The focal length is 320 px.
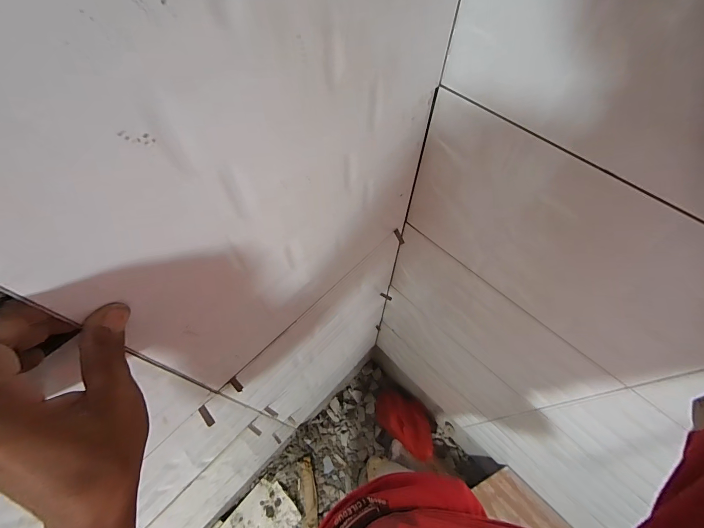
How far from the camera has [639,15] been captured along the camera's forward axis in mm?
228

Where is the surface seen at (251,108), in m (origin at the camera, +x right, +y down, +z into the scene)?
(-0.065, -0.100, 0.207)

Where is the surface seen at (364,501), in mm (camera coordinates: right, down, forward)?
(18, 349, 474)

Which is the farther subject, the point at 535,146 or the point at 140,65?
the point at 535,146

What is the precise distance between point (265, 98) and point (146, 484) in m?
0.53

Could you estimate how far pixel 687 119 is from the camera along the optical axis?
23.4 centimetres

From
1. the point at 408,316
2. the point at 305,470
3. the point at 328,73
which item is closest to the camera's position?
the point at 328,73

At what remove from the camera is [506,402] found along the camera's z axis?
75.2cm

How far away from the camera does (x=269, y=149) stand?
0.24 metres

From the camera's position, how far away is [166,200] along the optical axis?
7.90 inches

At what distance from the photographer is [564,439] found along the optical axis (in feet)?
2.19

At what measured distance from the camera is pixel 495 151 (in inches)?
14.60

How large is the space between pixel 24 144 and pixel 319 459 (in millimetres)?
1417

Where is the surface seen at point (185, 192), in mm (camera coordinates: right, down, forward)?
(-107, -46, 207)

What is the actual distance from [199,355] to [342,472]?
1206mm

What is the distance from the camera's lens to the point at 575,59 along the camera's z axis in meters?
0.27

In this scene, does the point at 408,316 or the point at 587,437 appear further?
the point at 408,316

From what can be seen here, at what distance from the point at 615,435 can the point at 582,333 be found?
9.25 inches

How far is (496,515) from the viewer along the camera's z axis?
1.05 m

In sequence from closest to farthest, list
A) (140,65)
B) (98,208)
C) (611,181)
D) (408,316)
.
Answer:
(140,65)
(98,208)
(611,181)
(408,316)

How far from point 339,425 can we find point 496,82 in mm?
1371

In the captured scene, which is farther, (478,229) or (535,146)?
(478,229)

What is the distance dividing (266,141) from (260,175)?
27mm
